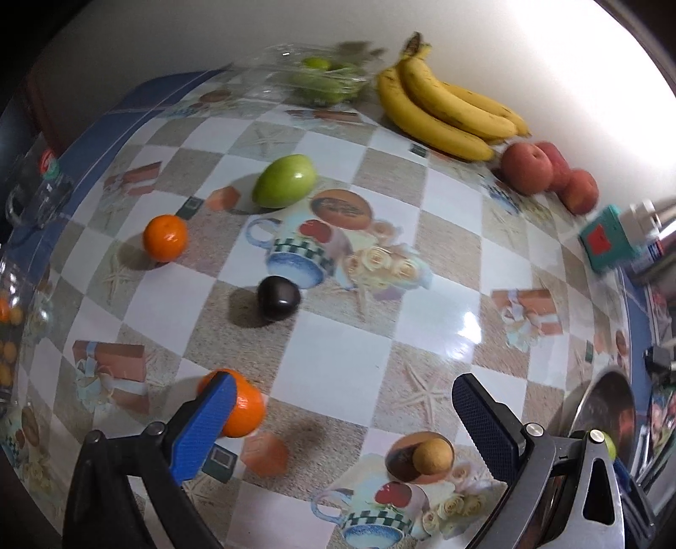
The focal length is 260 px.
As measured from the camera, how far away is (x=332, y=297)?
0.18 meters

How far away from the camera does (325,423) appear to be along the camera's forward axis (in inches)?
5.96

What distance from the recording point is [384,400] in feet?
0.53

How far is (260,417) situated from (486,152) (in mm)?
349

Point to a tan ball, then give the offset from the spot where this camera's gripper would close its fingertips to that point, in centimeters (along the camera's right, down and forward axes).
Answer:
[433,455], offset (5.7, 6.3, 0.2)

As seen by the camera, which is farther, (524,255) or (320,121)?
(320,121)

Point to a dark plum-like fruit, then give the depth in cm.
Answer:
[279,298], 15.5 cm

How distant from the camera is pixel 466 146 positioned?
242 millimetres

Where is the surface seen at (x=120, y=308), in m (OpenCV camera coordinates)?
(-0.181, 0.009, 0.154)

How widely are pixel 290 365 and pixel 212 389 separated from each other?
7.6cm

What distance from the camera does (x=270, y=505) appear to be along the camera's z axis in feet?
0.41

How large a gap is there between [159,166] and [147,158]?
33mm

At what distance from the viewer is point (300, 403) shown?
154 mm

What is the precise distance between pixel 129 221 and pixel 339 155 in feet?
0.72

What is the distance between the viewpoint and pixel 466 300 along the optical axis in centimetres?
19.5

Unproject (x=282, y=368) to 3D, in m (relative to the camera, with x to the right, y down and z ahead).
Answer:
(-0.039, 0.046, 0.160)

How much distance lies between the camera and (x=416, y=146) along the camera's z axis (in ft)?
0.84

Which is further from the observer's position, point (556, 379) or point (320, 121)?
point (320, 121)

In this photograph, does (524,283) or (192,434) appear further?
(524,283)
